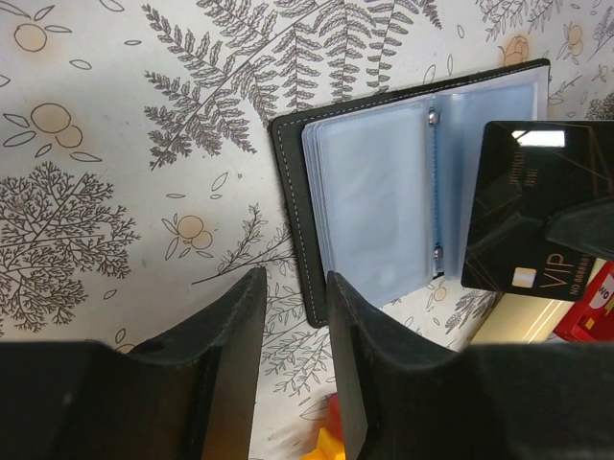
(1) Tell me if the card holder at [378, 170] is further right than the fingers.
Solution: Yes.
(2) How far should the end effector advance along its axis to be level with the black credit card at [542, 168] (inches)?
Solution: Still 1.5 inches.
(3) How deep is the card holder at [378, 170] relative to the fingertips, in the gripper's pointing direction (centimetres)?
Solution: 4.6 centimetres in the pointing direction.
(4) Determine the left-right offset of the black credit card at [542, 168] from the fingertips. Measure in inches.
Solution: Around 4.0 inches to the right.
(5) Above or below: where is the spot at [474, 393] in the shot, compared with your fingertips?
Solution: In the shot, the spot at [474, 393] is below the fingertips.
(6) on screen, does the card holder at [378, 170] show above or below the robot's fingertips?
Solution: The card holder at [378, 170] appears above the robot's fingertips in the picture.
